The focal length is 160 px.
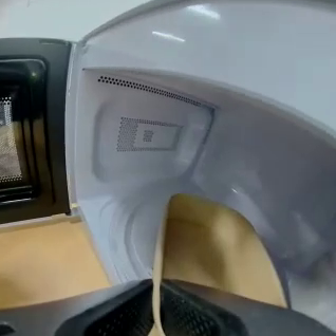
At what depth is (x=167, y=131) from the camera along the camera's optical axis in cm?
29.7

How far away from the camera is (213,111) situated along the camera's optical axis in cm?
31.0

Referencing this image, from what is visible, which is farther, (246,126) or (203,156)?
(203,156)

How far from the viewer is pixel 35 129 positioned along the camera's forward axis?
0.493 feet

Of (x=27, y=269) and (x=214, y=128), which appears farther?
(x=214, y=128)

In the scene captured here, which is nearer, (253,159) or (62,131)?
(62,131)

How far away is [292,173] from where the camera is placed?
0.764 feet

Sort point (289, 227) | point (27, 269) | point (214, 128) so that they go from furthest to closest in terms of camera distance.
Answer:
point (214, 128) → point (289, 227) → point (27, 269)

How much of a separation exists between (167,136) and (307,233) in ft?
1.00

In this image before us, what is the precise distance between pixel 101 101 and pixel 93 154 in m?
0.07

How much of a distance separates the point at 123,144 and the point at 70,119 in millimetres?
96

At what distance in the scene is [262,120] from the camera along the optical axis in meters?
0.26

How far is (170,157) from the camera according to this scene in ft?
1.09

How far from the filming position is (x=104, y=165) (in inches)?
8.97

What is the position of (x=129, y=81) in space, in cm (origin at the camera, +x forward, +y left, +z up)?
(17.7, 4.3, 10.1)

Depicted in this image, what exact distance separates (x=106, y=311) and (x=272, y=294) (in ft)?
0.50

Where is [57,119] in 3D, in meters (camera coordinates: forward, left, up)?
(0.159, 0.123, 0.060)

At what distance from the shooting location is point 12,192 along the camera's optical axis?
16.4 centimetres

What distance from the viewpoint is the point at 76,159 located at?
19.0 cm

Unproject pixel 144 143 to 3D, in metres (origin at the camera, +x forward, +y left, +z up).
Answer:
(0.279, 0.041, 0.044)

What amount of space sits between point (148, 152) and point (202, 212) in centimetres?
16.0

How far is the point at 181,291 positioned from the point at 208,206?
0.361 feet

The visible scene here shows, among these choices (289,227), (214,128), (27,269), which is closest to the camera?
(27,269)
